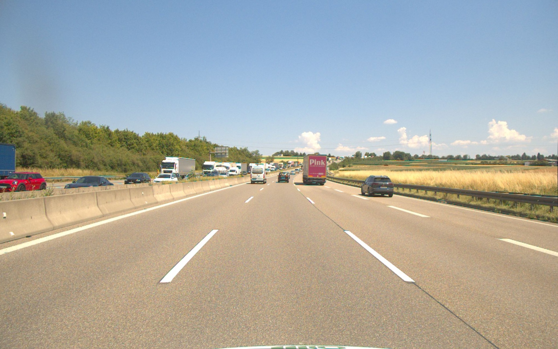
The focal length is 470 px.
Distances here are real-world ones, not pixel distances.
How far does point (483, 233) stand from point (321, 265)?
668 centimetres

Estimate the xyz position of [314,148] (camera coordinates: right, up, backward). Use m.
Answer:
(4.11, 2.92, -62.15)

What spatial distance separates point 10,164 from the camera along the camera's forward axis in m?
45.6

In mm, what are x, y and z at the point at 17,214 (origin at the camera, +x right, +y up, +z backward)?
(-6047, -925, -10640)

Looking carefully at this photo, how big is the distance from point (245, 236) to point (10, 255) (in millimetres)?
4870

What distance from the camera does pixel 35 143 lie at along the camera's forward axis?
7590 cm

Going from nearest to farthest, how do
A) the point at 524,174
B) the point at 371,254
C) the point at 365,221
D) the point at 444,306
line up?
1. the point at 444,306
2. the point at 371,254
3. the point at 365,221
4. the point at 524,174

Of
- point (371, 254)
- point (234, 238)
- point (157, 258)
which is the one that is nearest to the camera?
point (157, 258)

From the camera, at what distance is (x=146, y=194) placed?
21374mm

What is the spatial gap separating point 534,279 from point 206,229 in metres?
8.14

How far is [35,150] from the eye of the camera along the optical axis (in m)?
69.9

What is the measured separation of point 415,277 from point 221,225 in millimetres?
7480

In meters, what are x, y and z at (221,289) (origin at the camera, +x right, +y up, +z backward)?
(-0.82, -1.47, -6.16)

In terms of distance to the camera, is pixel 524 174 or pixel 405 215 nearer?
pixel 405 215

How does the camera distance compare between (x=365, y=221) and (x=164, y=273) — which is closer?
(x=164, y=273)

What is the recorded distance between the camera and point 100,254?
8580mm

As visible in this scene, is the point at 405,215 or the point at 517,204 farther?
the point at 517,204

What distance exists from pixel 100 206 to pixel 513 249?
12.4m

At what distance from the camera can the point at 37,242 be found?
392 inches

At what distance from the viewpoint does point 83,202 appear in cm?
1442

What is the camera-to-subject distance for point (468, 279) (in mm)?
6979

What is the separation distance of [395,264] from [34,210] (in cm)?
871

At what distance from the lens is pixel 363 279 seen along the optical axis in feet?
22.4
